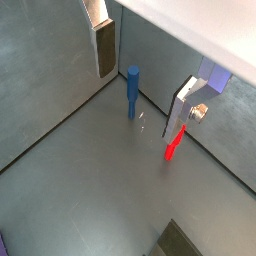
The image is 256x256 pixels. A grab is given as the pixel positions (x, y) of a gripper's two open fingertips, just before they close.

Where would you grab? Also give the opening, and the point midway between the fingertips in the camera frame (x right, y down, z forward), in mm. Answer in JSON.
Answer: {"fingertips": [[121, 85], [143, 87]], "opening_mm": 44, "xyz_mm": [15, -65, 320]}

